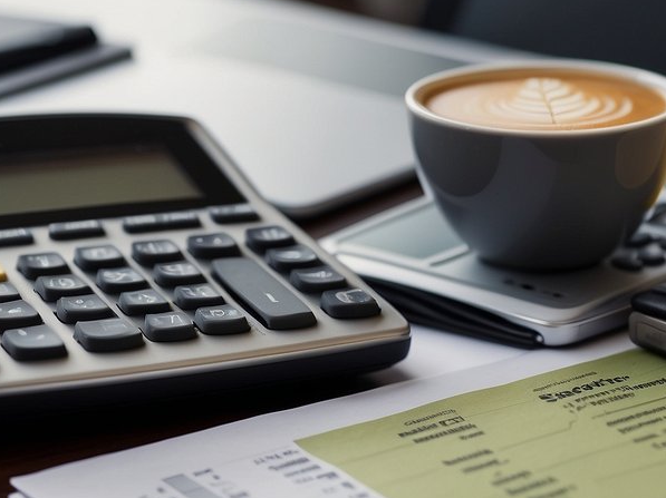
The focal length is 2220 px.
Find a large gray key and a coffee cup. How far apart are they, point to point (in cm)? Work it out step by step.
Large gray key: at (262, 294), depth ≈ 59.9 cm
Coffee cup: at (544, 156), depth ≈ 60.2 cm
Difference in the image plane ≈ 8.5 cm
Depth difference = 60.2 - 59.9 = 0.3 cm
Distance = √(difference in the image plane² + depth difference²) = √(8.5² + 0.3²) = 8.5 cm
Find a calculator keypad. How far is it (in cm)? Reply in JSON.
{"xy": [119, 291], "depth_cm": 59.7}
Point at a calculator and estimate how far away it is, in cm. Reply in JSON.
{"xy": [65, 264], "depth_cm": 61.0}
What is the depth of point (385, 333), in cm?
58.8
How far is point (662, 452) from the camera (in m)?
0.546
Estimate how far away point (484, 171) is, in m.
0.610
